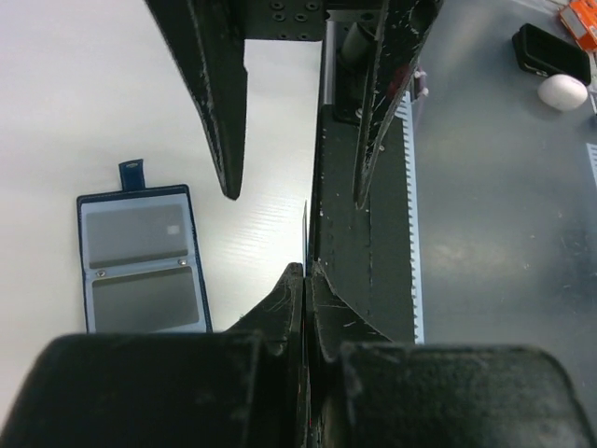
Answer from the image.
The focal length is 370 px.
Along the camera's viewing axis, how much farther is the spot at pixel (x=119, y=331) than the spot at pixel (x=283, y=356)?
~272 mm.

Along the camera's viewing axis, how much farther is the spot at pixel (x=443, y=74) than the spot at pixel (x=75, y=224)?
~219 mm.

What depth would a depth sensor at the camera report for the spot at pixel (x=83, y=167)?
~351 mm.

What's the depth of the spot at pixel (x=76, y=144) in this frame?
~356 mm.

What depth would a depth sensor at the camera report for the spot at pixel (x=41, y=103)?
~357 mm.

